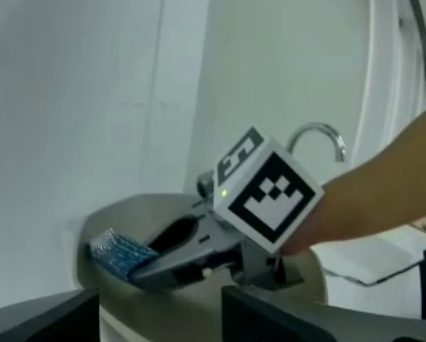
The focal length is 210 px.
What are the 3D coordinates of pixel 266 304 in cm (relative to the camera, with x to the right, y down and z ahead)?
(2.1, 4.7, 6.8)

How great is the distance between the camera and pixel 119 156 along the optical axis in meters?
0.34

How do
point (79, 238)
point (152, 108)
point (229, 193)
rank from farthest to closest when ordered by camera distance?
point (152, 108) > point (79, 238) > point (229, 193)

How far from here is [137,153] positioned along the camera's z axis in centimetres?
36.5

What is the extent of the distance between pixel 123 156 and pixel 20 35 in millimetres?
266

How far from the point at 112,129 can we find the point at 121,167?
74 millimetres

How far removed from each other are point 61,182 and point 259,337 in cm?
36.2

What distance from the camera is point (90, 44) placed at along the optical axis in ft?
0.88

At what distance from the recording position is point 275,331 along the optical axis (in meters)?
0.06

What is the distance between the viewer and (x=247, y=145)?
17.2 cm

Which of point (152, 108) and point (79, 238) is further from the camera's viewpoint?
point (152, 108)

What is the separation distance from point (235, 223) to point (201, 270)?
0.201 ft

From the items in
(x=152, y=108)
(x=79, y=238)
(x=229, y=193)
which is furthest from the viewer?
(x=152, y=108)

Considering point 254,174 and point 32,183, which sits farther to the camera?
point 32,183

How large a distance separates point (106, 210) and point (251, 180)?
239 mm

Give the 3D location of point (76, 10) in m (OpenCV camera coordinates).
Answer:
(-0.196, -0.262, 0.238)

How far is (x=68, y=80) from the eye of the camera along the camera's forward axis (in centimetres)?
26.1

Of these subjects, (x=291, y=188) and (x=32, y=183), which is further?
(x=32, y=183)

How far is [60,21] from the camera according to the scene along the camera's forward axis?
22.8 cm

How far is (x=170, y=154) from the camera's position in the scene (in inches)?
16.04

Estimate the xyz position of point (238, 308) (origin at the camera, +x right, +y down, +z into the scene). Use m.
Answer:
(0.013, 0.054, 0.075)

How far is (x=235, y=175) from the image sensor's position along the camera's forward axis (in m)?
0.15
